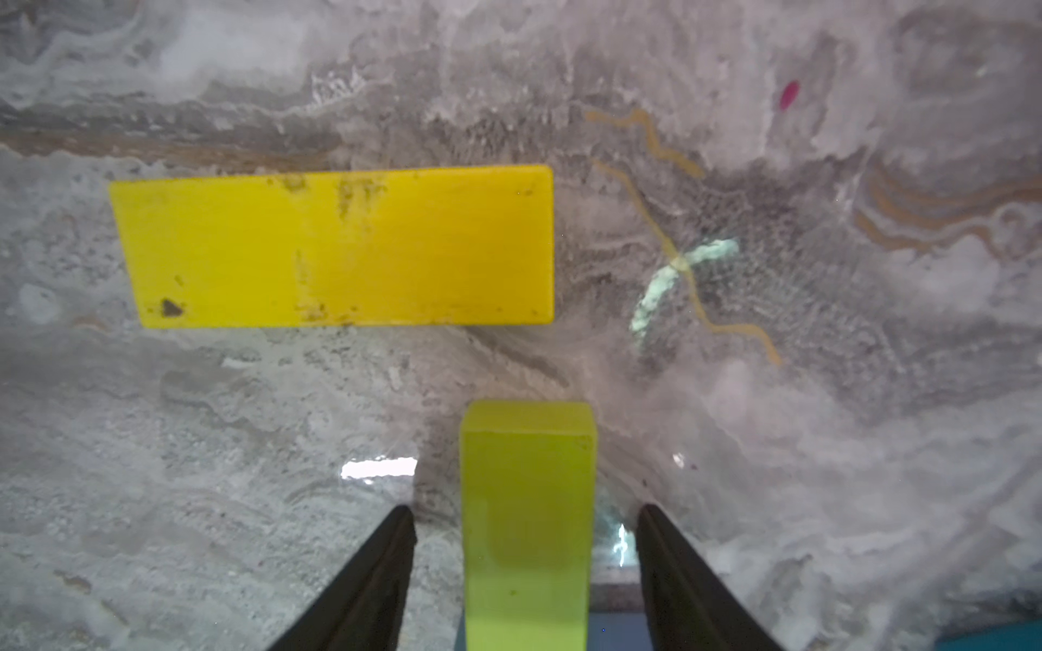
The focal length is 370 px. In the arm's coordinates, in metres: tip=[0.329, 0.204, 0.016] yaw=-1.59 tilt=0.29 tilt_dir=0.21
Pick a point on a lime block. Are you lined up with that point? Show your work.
Lime block: pixel (527, 462)
Spot straight below the gripper: (523, 527)
Gap right in the image ~ 0.002 m
Gap up in the image ~ 0.025 m
Image right, in the arm's axes = (cos(yaw), sin(yaw)) = (cos(-1.59), sin(-1.59)) = (-0.019, -1.000)
Image up, in the arm's axes = (-sin(yaw), cos(yaw)) = (1.000, -0.019)
Move = gap right * image right + gap up * image up = 0.002 * (-0.019, -1.000) + 0.025 * (1.000, -0.019) = (0.025, -0.002) m
New position = tip + move = (0.329, 0.204) + (0.025, -0.002) = (0.354, 0.202) m
Length of the move = sqrt(0.025**2 + (-0.002)**2) = 0.025 m
Lined up (within 0.02 m)? 0.025 >= 0.02, so no
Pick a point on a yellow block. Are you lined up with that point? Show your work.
Yellow block: pixel (337, 245)
Spot straight below the gripper: (523, 527)
Gap right in the image ~ -0.036 m
Gap up in the image ~ 0.067 m
Image right, in the arm's axes = (cos(yaw), sin(yaw)) = (cos(-1.59), sin(-1.59)) = (-0.019, -1.000)
Image up, in the arm's axes = (-sin(yaw), cos(yaw)) = (1.000, -0.019)
Move = gap right * image right + gap up * image up = -0.036 * (-0.019, -1.000) + 0.067 * (1.000, -0.019) = (0.068, 0.035) m
New position = tip + move = (0.329, 0.204) + (0.068, 0.035) = (0.397, 0.239) m
Length of the move = sqrt(0.068**2 + 0.035**2) = 0.076 m
Lined up (within 0.02 m)? 0.076 >= 0.02, so no
